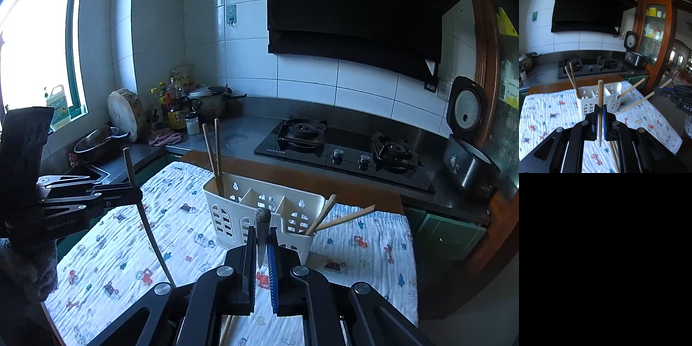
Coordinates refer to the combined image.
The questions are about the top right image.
- Depth comparison between pixel <561, 133> and the wooden cabinet at <656, 40>: which is farther? Reply in plain English.
- The wooden cabinet at <656, 40> is deeper.
- Depth comparison between pixel <552, 52> and pixel <583, 18>: which is farther? Reply in plain English.
- Pixel <552, 52> is deeper.
- Depth comparison between pixel <540, 92> and pixel <626, 47>: which is farther? Reply in plain English.
- Pixel <626, 47> is deeper.
- Depth comparison between pixel <622, 37> and pixel <669, 94>: which is farther? Reply in plain English.
- Pixel <622, 37> is deeper.
